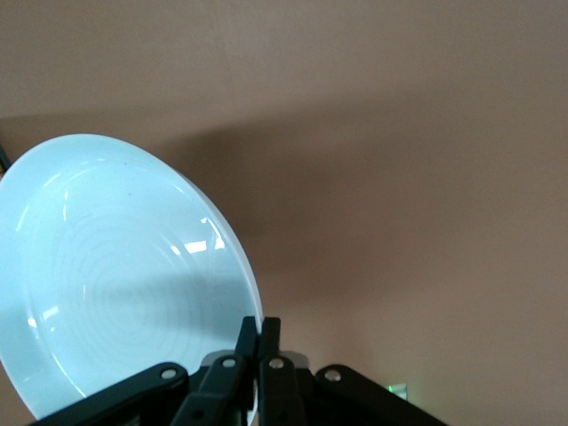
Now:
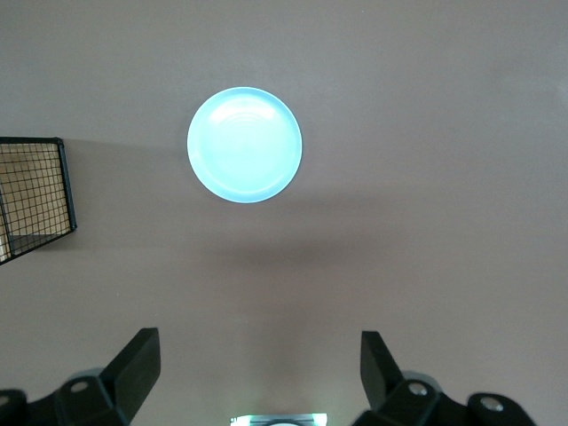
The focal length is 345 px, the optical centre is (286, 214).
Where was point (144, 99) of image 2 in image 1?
[81, 34]
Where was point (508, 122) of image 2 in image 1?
out of view
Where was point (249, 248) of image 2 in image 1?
[282, 219]
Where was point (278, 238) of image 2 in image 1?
[317, 197]
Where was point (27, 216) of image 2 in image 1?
out of view
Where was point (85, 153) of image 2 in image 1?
[25, 136]
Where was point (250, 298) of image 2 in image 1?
[295, 279]
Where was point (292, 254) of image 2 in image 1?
[340, 214]
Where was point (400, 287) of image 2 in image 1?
[487, 228]
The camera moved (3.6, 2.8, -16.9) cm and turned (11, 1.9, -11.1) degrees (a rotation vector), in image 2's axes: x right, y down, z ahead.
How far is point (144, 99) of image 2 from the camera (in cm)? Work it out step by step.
In image 1: (81, 34)
Lens distortion: small
Without the rotation = (81, 34) rotated by (-11, -1.9, 11.1) degrees = (114, 75)
Shift in x = 114 - 144 = -30 px
Pixels from centre = 114 - 286 = -172 px
Depth = (focal length * move right - pixels from centre * move ahead) / shift = (345 * 3.6 - (-172) * (-16.9)) / (-30) = (1242 - 2906.8) / (-30) = -1664.8 / (-30) = 55.5 cm
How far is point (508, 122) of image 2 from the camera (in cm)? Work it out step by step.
In image 1: out of view, so can't triangulate
Estimated depth ~ 58.1 cm
